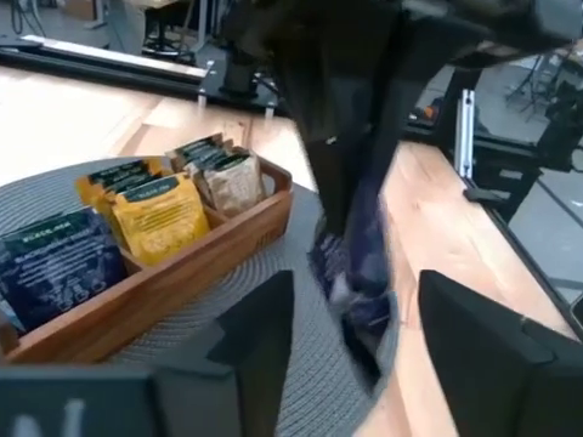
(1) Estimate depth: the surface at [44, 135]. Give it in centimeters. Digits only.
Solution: 47.1
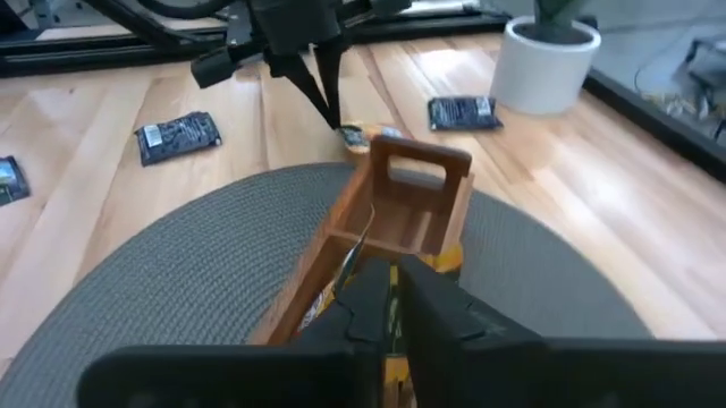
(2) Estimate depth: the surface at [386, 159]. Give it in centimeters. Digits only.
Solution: 26.3
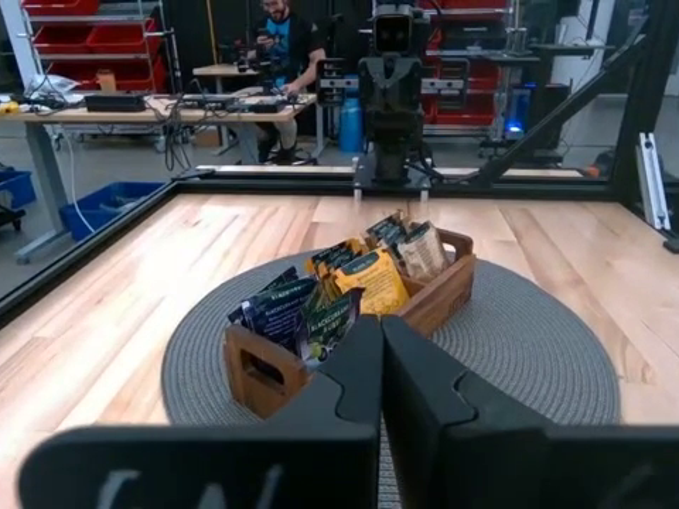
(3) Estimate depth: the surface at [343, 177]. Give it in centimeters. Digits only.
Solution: 79.3
